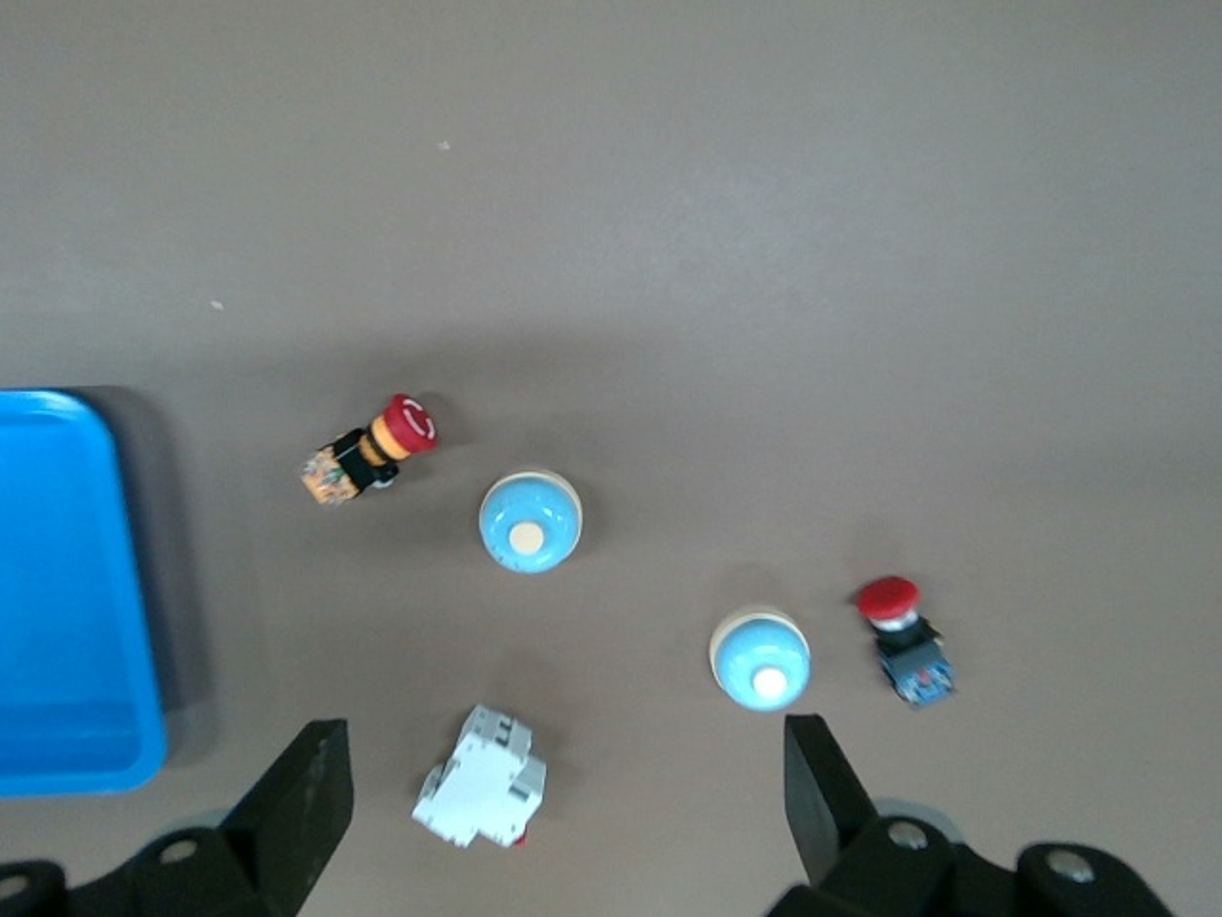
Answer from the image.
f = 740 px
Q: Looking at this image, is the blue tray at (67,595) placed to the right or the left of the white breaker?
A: left
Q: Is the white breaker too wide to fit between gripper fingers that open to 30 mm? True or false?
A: true
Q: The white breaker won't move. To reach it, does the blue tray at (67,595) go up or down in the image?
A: down
